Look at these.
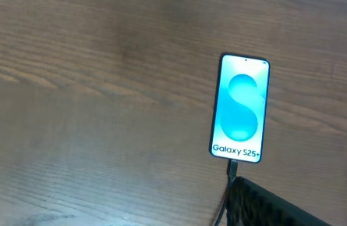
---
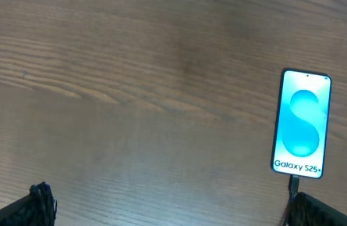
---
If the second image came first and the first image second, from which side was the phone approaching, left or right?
Right
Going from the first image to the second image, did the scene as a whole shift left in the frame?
No
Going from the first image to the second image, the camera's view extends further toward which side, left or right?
Left
